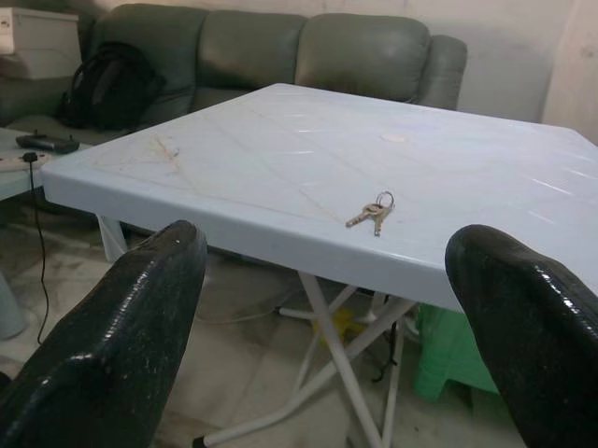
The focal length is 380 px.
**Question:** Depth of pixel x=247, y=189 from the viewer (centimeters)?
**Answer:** Roughly 42.9 cm.

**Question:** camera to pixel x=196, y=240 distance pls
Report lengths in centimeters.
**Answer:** It's 9.3 cm away.

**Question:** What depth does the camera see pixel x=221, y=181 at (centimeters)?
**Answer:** 44.3 cm from the camera.

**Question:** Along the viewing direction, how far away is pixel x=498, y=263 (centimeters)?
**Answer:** 7.9 cm.

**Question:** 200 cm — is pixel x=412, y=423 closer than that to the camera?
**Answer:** yes

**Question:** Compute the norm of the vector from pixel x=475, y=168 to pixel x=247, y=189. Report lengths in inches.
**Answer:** ~13.8 in

